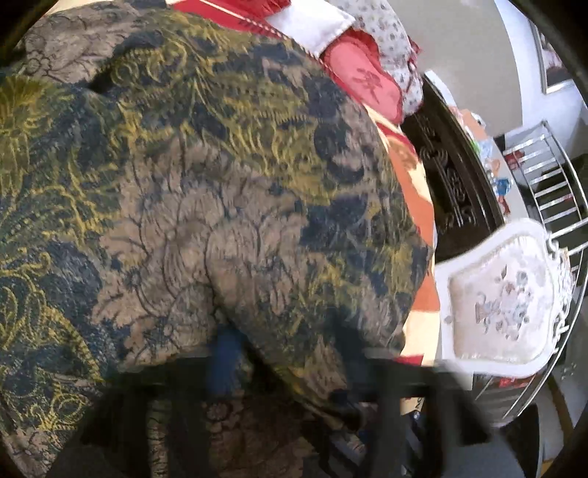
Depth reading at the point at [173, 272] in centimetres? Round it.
10

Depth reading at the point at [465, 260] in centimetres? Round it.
52

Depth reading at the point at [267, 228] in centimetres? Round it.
13

